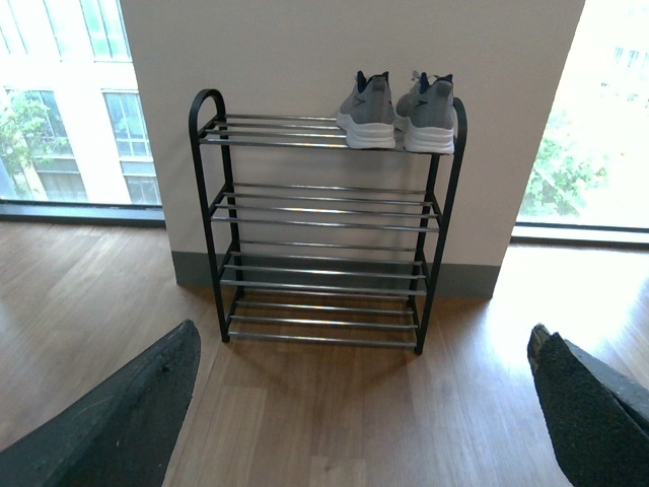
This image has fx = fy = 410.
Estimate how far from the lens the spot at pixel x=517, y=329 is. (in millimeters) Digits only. 993
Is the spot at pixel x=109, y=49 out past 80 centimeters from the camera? Yep
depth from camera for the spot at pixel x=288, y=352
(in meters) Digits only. 0.935
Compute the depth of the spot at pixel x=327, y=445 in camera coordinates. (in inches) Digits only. 29.5
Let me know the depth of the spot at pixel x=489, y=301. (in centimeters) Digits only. 108.4
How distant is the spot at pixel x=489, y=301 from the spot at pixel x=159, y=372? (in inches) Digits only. 44.0
